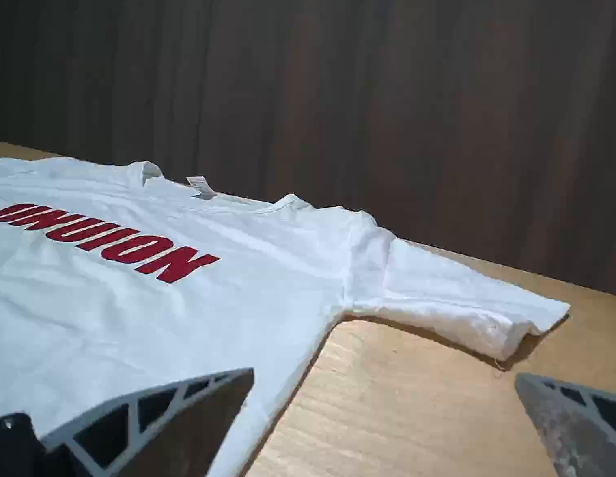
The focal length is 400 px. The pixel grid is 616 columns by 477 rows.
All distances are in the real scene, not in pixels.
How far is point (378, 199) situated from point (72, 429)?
3.405ft

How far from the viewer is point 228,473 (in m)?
0.14

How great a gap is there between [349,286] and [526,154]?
779mm

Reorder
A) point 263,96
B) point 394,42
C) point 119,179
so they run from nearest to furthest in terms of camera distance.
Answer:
1. point 119,179
2. point 394,42
3. point 263,96

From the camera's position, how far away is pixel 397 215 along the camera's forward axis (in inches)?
41.65

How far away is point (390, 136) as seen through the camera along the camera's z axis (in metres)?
1.01

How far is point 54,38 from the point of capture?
4.407ft

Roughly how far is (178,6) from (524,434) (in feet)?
4.33

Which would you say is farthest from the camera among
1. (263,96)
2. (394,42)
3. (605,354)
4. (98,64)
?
(98,64)

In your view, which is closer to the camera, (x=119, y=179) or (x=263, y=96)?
(x=119, y=179)

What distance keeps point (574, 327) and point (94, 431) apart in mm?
331

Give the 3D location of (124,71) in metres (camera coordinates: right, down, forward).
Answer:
(-0.579, -0.520, 1.265)

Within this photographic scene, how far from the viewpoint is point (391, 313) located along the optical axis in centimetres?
25.7

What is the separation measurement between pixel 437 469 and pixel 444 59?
96.3 cm

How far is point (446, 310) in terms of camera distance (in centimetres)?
23.9

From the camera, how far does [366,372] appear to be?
0.690 feet

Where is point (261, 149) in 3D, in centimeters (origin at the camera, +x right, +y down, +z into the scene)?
(-13.8, -25.4, 116.6)

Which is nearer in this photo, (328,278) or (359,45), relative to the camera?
(328,278)

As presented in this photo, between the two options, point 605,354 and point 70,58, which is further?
point 70,58

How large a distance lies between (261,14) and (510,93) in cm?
68.1

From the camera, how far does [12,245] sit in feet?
1.00

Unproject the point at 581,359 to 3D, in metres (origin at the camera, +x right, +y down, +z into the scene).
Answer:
(0.187, 0.084, 0.235)

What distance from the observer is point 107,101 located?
4.320 feet
